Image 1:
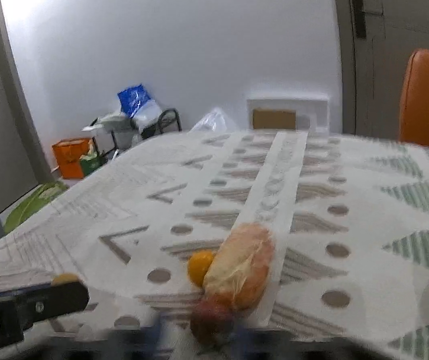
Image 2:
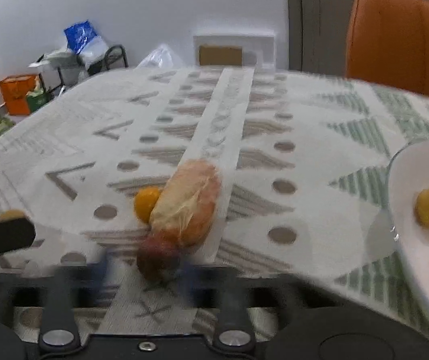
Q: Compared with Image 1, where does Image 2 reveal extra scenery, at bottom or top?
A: bottom
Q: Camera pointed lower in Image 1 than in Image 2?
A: no
